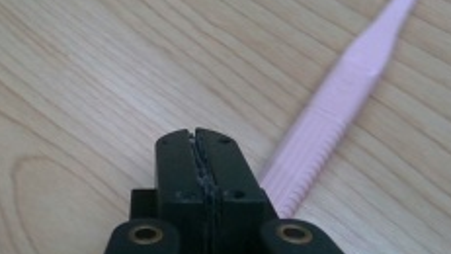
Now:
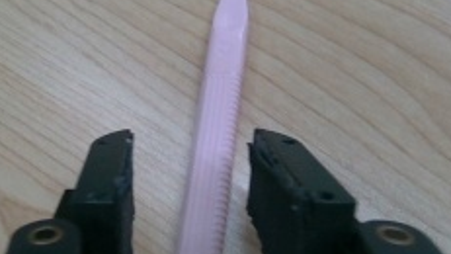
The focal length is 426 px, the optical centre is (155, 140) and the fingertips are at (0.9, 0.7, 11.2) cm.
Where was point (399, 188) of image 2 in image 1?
out of view
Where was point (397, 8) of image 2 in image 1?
out of view
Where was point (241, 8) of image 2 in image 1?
[382, 47]
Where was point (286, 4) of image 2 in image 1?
out of view
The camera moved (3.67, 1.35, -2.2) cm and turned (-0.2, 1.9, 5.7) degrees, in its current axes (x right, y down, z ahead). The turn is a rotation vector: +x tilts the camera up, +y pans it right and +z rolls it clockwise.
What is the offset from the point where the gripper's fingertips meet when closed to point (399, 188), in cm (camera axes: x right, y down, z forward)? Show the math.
Same point in image 1: out of view, so can't triangulate
Depth by eye ≈ 11.9 cm
Right of the camera = (x - centre x) · depth / focal length = (399 - 155) · 11.9 / 426 = 6.8 cm
Down from the camera = (y - centre y) · depth / focal length = (188 - 140) · 11.9 / 426 = 1.3 cm
From the fingertips = (right, down, depth) - fingertips = (6.8, 1.3, 11.9) - (0.9, 0.7, 11.2) = (5.9, 0.6, 0.7) cm
Between the fingers? no
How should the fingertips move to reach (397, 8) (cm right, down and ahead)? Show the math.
Same point in image 1: out of view, so can't triangulate
Depth by eye ≈ 14.5 cm
Right of the camera = (x - centre x) · depth / focal length = (397 - 155) · 14.5 / 426 = 8.2 cm
Down from the camera = (y - centre y) · depth / focal length = (8 - 140) · 14.5 / 426 = -4.5 cm
From the fingertips = (right, down, depth) - fingertips = (8.2, -4.5, 14.5) - (0.9, 0.7, 11.2) = (7.3, -5.2, 3.3) cm
Between the fingers? no
